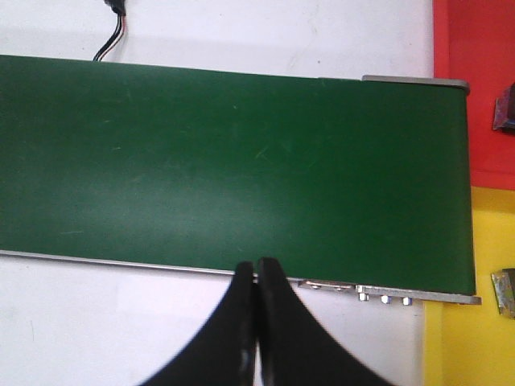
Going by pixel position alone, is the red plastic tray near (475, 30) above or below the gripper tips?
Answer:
Above.
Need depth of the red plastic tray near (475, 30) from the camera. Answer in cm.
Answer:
38.4 centimeters.
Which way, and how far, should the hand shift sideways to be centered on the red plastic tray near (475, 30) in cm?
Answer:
Right 20.6 centimeters.
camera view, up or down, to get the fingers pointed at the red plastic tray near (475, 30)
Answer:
Up.
